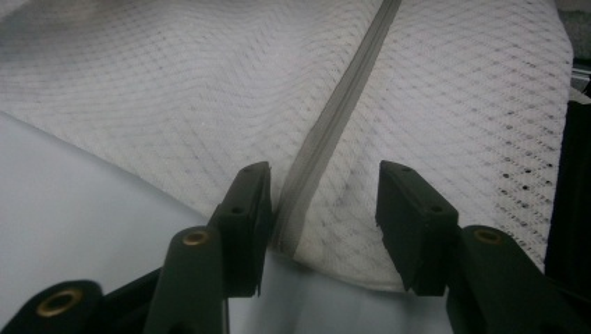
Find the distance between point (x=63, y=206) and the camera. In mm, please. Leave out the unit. 127
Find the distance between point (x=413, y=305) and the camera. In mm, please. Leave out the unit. 90
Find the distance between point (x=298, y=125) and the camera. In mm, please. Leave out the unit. 120
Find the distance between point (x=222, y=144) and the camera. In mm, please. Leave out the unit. 127
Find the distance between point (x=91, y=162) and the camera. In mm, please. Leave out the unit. 137
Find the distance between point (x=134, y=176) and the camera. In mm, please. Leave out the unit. 133
